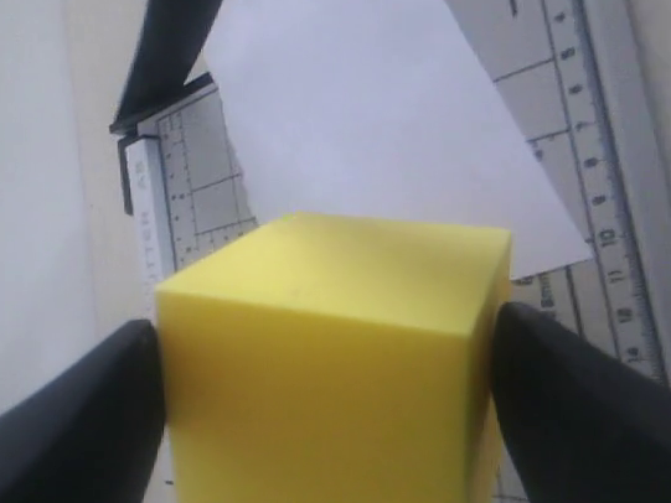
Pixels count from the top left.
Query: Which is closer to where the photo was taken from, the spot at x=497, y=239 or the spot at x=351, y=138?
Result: The spot at x=497, y=239
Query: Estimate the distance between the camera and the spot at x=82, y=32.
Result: 41.0 centimeters
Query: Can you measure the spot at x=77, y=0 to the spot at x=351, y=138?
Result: 30.7 centimeters
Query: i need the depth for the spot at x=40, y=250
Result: 39.3 centimeters
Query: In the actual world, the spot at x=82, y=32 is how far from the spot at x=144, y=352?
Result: 37.6 centimeters
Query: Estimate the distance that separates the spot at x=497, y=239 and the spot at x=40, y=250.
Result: 34.1 centimeters
